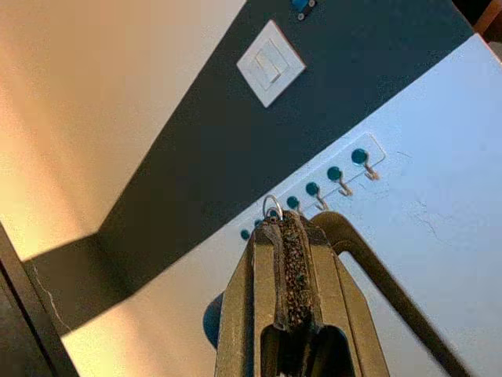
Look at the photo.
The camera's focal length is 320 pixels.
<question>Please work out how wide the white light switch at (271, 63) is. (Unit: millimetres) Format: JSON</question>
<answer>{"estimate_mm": 75}</answer>
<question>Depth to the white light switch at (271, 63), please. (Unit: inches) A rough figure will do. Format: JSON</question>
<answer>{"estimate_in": 16}</answer>
